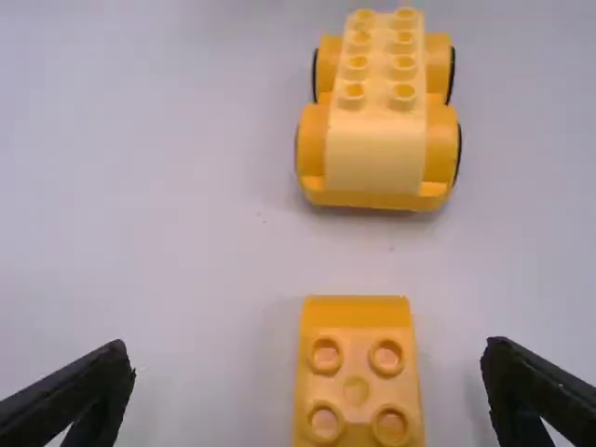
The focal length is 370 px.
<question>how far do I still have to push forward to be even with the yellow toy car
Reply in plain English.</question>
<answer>2.0 inches along the approach axis.</answer>
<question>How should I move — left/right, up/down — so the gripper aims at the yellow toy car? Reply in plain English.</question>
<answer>That's 0.9 inches right and 1.6 inches up.</answer>
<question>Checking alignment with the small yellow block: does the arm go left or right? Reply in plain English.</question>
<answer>Right, no doubt.</answer>
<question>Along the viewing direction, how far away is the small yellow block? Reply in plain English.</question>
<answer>3.8 inches.</answer>
